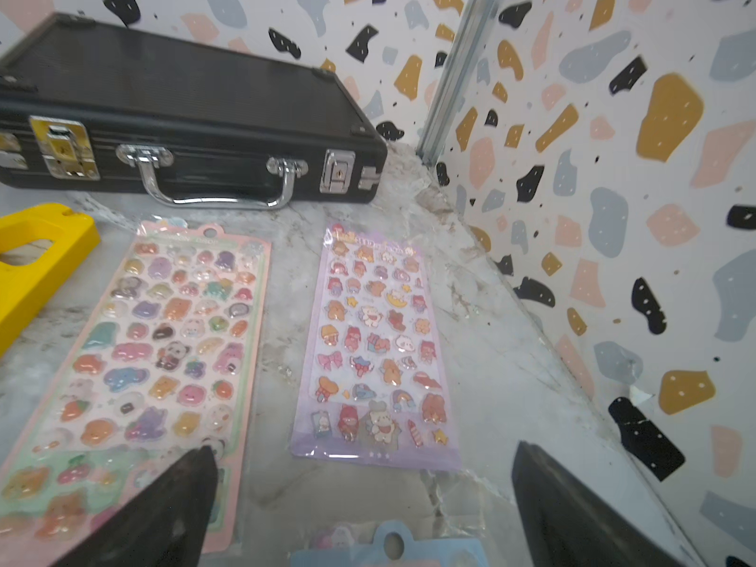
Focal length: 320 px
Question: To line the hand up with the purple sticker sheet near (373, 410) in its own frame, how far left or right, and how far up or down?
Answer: right by 0.4cm, down by 6.0cm

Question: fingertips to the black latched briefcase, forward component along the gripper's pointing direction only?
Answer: 18.1cm

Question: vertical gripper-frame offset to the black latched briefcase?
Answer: up by 9.1cm

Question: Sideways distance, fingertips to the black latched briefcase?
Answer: left by 18.1cm

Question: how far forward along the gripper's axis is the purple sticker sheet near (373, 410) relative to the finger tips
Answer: 7.4cm

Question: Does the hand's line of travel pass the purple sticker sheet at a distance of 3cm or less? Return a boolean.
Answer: false

